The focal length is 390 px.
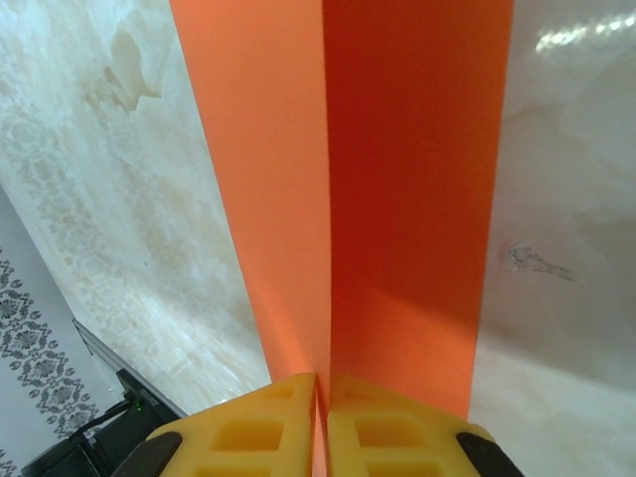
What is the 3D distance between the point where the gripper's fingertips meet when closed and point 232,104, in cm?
8.2

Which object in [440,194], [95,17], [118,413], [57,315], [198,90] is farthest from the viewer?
[57,315]

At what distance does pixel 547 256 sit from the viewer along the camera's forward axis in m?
0.076

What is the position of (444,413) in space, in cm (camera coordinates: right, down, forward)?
(2.2, 3.0, 6.9)

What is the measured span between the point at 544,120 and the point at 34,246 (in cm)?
70.2

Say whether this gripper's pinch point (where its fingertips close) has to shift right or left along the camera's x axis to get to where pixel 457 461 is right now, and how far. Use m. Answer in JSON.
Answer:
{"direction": "right", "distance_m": 0.019}

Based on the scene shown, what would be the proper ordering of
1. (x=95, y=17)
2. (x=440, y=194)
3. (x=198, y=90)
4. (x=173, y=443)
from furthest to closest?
(x=95, y=17), (x=198, y=90), (x=440, y=194), (x=173, y=443)

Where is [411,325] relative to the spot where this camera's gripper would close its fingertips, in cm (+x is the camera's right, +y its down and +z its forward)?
(2.4, -1.4, 0.8)

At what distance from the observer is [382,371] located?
111 mm

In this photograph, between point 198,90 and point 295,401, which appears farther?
point 198,90

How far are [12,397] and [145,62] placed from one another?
27.70 inches

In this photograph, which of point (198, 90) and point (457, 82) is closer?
point (457, 82)

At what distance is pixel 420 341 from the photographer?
4.03 inches

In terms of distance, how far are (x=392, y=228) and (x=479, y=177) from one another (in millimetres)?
22

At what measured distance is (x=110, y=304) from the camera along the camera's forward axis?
0.378m

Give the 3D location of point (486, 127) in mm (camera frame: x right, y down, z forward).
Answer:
(31, -22, 73)

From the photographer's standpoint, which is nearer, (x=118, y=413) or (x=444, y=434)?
(x=444, y=434)

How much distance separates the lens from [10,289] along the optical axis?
0.582 m

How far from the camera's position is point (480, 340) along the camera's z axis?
96 mm

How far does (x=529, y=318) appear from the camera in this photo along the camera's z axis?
0.084 meters

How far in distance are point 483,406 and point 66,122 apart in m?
0.262

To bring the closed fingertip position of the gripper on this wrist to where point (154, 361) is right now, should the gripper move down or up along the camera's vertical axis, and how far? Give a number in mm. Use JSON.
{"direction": "down", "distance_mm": 73}

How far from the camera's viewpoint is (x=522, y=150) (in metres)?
0.070

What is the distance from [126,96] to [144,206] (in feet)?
0.197

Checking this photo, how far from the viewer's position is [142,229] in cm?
22.2

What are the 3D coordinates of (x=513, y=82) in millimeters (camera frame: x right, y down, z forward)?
(33, -27, 67)

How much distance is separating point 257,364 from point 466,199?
0.486 feet
